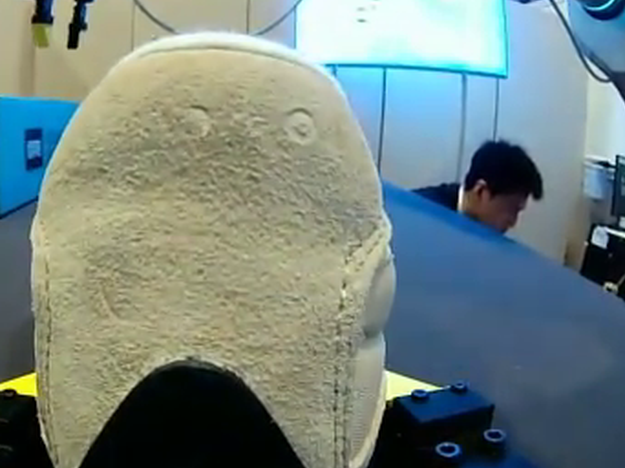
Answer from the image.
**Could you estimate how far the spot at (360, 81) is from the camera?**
~2.14 m

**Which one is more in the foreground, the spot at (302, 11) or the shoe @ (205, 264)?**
The shoe @ (205, 264)

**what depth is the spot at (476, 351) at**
~0.21 m

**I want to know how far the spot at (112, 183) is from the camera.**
~0.05 m

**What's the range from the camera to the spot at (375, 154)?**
~2.26 m

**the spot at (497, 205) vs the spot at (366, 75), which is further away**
The spot at (366, 75)

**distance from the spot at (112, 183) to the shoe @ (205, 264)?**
~0.02 m

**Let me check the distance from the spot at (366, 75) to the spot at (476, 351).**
~2.17 m

